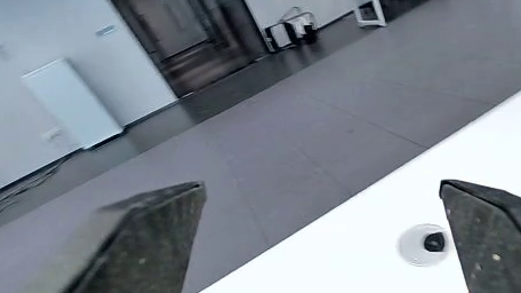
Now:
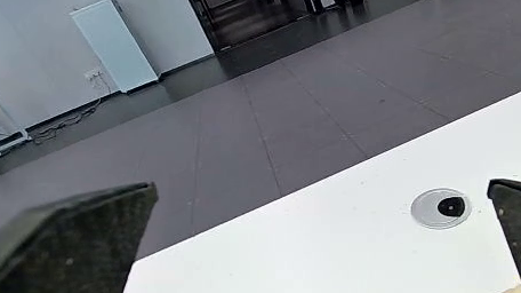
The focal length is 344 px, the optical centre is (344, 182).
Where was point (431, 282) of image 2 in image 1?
out of view
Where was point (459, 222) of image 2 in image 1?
[444, 257]
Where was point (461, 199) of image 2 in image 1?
[441, 234]
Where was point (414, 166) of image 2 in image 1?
[395, 205]
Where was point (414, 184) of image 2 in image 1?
[398, 224]
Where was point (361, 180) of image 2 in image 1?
[347, 225]
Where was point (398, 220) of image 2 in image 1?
[388, 262]
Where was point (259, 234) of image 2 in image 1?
out of view
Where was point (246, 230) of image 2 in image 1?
[239, 292]
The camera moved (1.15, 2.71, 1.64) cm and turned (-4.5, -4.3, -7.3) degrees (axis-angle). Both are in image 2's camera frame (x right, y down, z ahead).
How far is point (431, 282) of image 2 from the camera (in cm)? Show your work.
In image 1: out of view, so can't triangulate
Estimated depth ≈ 30.7 cm
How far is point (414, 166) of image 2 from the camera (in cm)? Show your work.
In image 1: (395, 205)
Lens distortion: small
Without the rotation = (395, 205) rotated by (4.5, 4.3, 7.3) degrees = (420, 186)
Disparity in y = 186 - 166 = 20 px
Pixels from centre = 186 - 182 = 4 px
Depth = (focal length · move down - pixels from centre · move ahead) / disparity = (344 · 2.71 - 4 · 1.64) / 20 = (932.24 - 6.56) / 20 = 925.68 / 20 = 46.3 cm
